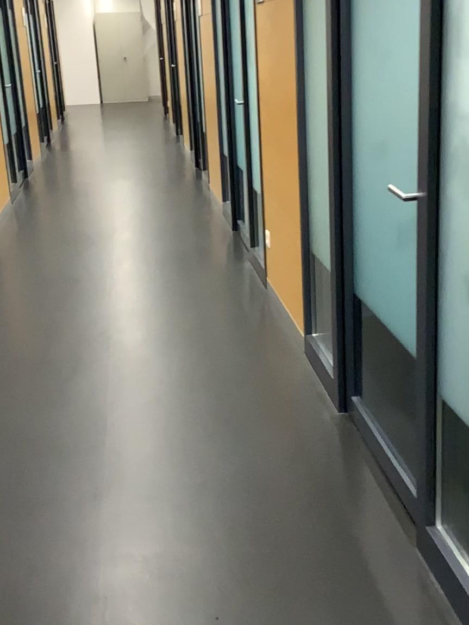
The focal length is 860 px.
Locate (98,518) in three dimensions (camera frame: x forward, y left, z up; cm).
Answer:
(271, 42, -63)

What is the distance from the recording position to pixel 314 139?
10.3ft

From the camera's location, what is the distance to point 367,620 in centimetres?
220

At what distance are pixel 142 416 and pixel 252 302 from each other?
1.43 metres

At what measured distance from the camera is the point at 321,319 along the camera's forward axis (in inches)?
136

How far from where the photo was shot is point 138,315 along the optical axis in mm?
4533

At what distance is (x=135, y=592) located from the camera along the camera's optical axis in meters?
2.36

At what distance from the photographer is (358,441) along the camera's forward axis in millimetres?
3139

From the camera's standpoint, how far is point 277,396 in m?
3.52

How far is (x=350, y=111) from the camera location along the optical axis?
307 centimetres

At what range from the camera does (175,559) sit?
8.19 feet

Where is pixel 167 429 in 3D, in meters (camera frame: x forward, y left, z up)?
(3.29, 0.25, -0.44)

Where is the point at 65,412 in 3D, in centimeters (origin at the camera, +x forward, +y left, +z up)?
(346, 67, -39)

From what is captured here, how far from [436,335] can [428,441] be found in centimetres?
80
